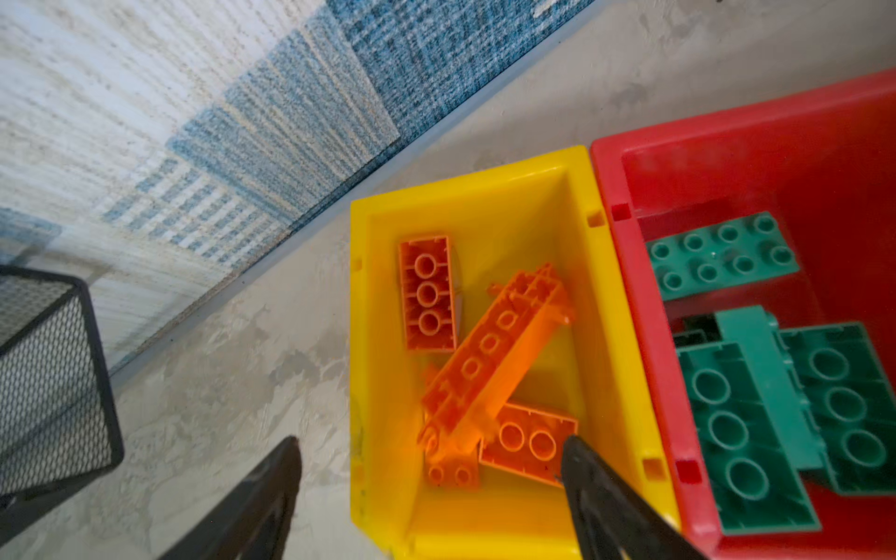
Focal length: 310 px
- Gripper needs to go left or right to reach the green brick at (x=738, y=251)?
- To line up with the green brick at (x=738, y=251), the gripper must shift right.
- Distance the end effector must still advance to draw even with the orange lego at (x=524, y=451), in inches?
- The approach-axis offset between the TCP and the orange lego at (x=524, y=451) is 1.8 in.
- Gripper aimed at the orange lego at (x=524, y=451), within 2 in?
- No
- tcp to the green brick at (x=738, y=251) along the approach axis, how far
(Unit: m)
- Along the tool axis, the green brick at (x=738, y=251) sits beyond the tool tip by 0.085 m.
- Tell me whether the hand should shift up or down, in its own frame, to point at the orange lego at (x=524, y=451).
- In gripper coordinates, pointing straight at the orange lego at (x=524, y=451) requires the gripper to move down.
